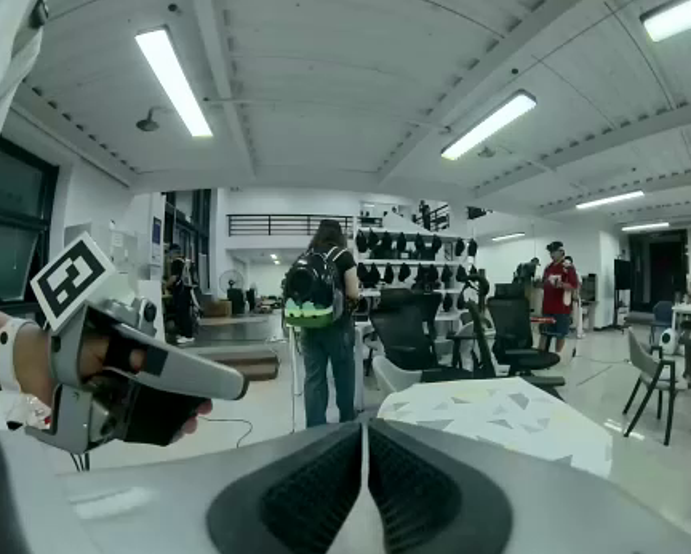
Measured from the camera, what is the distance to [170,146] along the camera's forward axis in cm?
243.2

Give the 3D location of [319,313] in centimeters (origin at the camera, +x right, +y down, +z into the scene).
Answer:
(-17.2, 23.1, 154.5)

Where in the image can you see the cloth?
(503, 415)

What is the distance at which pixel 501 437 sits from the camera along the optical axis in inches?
18.55

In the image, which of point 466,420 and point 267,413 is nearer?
point 466,420

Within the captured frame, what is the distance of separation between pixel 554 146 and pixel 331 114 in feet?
8.930

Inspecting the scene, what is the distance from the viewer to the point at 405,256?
325.5cm

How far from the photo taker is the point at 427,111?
2.133 m

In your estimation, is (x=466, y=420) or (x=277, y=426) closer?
(x=466, y=420)

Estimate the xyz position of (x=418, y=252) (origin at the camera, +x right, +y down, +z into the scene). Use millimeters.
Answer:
(1013, -358, 3290)

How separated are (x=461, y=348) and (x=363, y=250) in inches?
67.44

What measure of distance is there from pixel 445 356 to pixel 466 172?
9.557ft

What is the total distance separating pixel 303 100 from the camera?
2.032 metres

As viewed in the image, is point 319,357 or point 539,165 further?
point 539,165

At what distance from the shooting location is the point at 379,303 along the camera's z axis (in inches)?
77.03

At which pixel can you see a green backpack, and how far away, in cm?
(319,313), 154.5 cm

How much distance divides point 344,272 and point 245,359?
2024mm

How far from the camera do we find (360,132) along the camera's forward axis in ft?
8.473

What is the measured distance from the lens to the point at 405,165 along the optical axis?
3.334m
